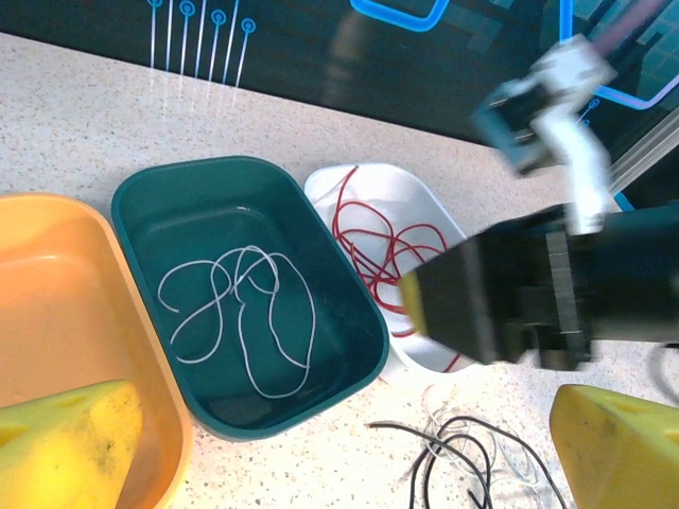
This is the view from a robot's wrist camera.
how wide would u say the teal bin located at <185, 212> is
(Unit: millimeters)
162 millimeters.
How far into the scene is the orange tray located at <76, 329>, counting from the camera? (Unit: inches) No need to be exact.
12 inches.
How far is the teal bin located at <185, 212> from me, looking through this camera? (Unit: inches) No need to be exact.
16 inches.
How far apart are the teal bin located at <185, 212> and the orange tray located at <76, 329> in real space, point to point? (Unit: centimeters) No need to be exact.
14 centimeters.
